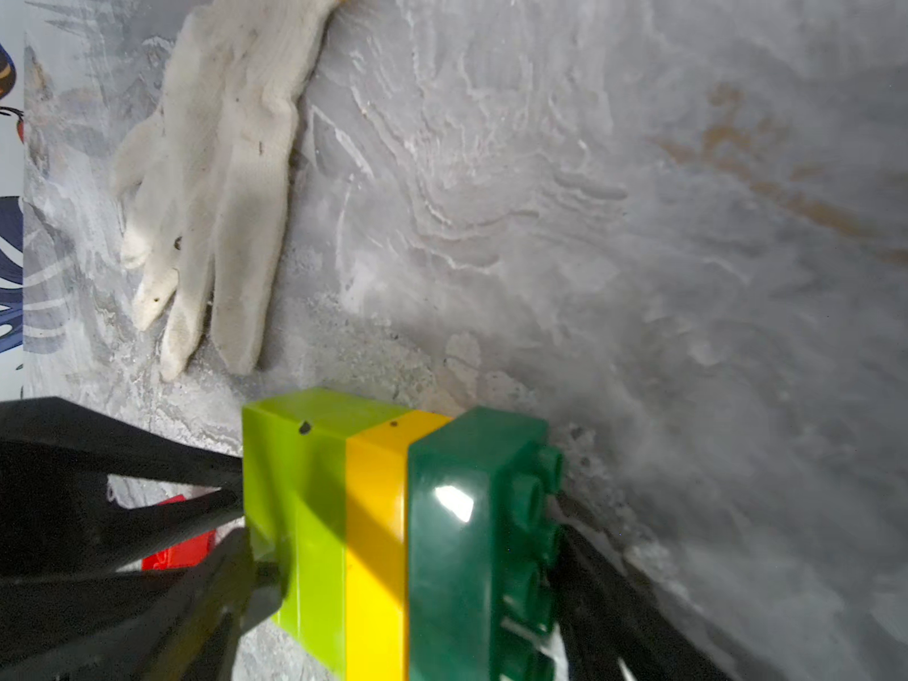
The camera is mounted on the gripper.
Where is the lime green block located at (x=299, y=427) left-right relative to the gripper fingers, and how far? Use a full sentence.
Answer: The arm's lateral step to align the jaws with the lime green block located at (x=299, y=427) is 2.7 centimeters to the left.
How far ahead along the tool axis is the lime green block located at (x=299, y=427) from the TCP? Use a full sentence.
Answer: The forward offset of the lime green block located at (x=299, y=427) from the gripper's fingertips along the approach axis is 1.2 centimeters.
Do I correct left or right to get aligned with the white knitted glove? Use a full sentence.
Answer: Aligning the TCP with the white knitted glove requires a shift to the left.
After a 5 centimeters push forward along its pointing axis, is the end effector still shy of the white knitted glove?
Answer: Yes
